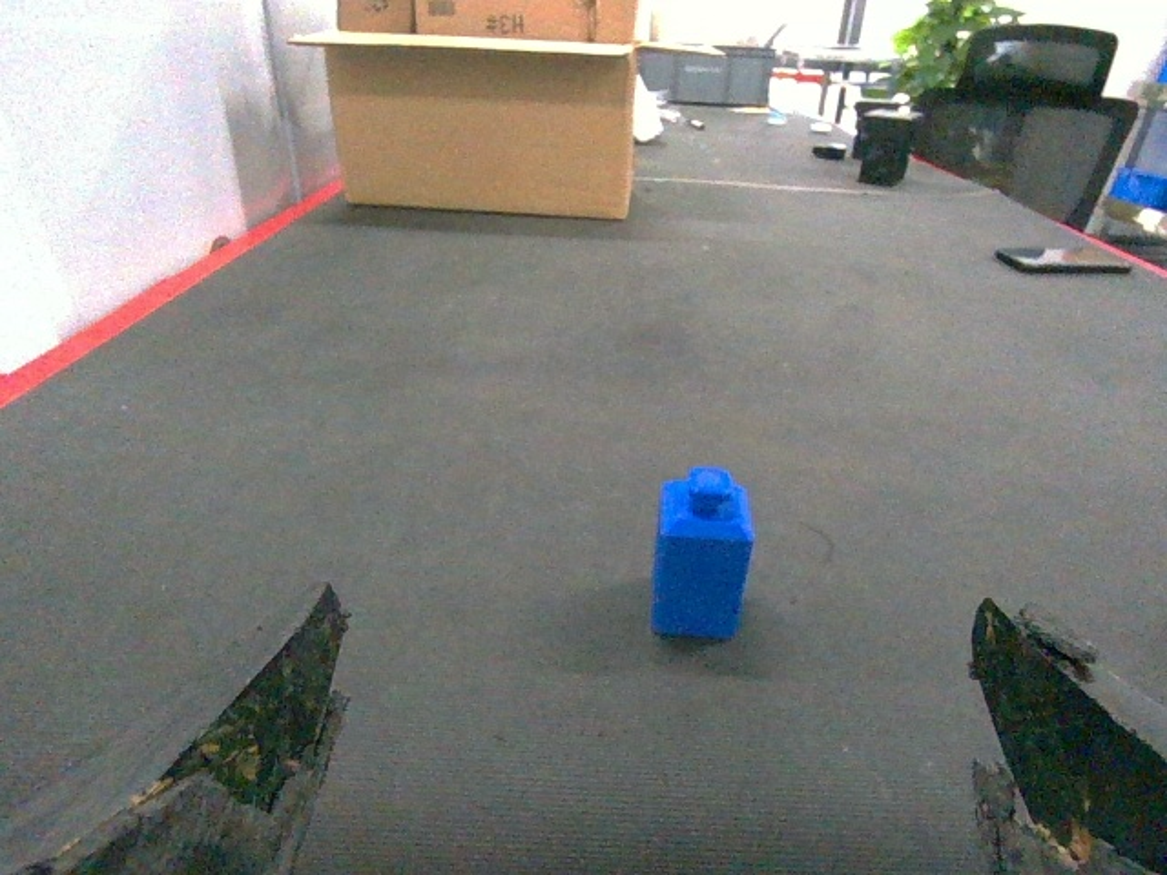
Check whether the blue bin near [706, 527] measures more than 3 centimeters from side to side.
a) No b) Yes
b)
Can you estimate how far the blue bin near [706, 527] is from the phone near [1084, 259]?
a) 101.4 centimeters b) 227.8 centimeters c) 67.7 centimeters d) 152.0 centimeters
a)
Who is nearer to the camera, the blue bin near [706, 527] or the phone?
a) the phone b) the blue bin
b)
